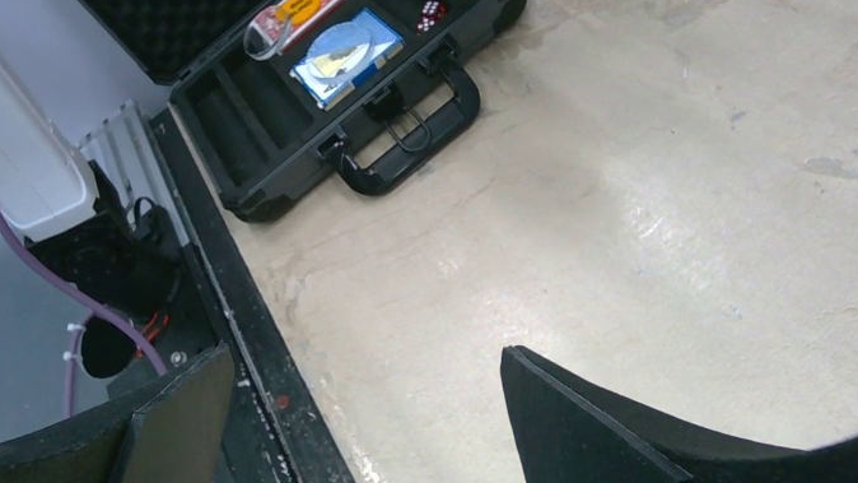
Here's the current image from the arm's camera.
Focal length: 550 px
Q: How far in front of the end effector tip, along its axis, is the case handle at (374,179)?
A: 11.2 inches
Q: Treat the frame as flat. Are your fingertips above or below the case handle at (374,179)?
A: below
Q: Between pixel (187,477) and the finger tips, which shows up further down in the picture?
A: pixel (187,477)
